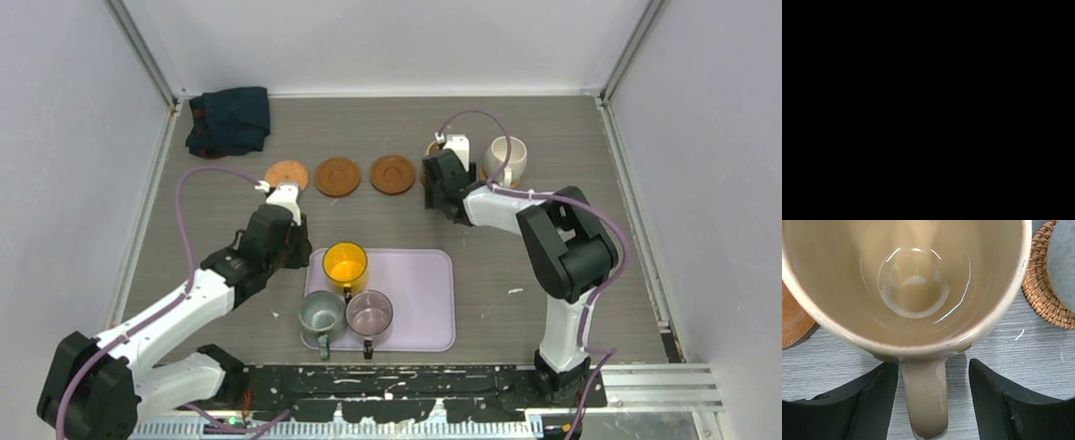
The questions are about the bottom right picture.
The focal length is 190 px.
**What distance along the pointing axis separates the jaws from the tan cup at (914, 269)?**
The forward offset of the tan cup at (914, 269) from the gripper's fingertips along the approach axis is 5.3 centimeters.

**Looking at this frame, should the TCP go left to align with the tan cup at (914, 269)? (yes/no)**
Yes.

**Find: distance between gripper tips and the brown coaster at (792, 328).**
Right now, the brown coaster at (792, 328) is 10.9 centimeters from the gripper tips.

